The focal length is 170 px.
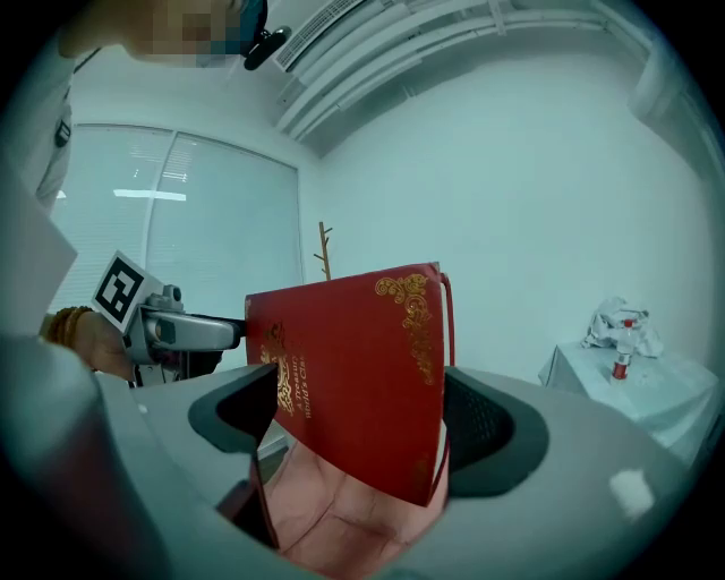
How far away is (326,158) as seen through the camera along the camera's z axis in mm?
1457

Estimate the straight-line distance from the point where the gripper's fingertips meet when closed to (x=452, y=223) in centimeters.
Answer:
100.7

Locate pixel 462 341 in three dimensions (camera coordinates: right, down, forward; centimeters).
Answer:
(57.6, 30.8, 86.5)

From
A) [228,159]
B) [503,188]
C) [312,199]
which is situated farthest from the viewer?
[312,199]

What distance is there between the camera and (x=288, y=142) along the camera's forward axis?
4.031ft

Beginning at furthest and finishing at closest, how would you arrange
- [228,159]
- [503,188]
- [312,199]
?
[312,199] > [228,159] > [503,188]

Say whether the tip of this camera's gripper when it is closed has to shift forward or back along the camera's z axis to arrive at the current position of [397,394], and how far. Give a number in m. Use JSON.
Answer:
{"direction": "back", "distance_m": 0.035}

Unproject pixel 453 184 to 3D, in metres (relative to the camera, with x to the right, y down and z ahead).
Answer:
(0.533, -0.594, 0.830)

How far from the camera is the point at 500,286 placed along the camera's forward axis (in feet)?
2.411

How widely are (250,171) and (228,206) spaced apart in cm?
35.0

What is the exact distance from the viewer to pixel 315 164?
146.5 cm

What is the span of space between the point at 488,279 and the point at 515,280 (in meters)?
0.139

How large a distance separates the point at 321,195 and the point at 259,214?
66.1cm

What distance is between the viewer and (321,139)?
4.897 ft

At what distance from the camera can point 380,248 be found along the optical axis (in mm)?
1170

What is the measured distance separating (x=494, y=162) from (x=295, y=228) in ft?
4.651

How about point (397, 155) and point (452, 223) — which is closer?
point (452, 223)

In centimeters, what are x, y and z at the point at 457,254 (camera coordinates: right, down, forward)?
(53.0, -18.2, 86.6)

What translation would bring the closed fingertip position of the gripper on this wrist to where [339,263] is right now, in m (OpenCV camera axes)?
(-0.175, -0.253, 1.317)

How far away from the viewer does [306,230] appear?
1366 mm

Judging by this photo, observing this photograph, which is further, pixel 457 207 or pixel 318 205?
pixel 318 205

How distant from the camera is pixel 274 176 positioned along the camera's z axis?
3.792ft

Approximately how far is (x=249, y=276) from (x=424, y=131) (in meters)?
1.514

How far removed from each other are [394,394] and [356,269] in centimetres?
125.5

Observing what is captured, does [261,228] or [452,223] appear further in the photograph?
[261,228]

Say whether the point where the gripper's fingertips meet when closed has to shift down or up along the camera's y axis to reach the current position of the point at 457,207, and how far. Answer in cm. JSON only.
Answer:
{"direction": "up", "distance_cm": 49.8}

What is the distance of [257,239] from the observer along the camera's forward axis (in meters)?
1.060
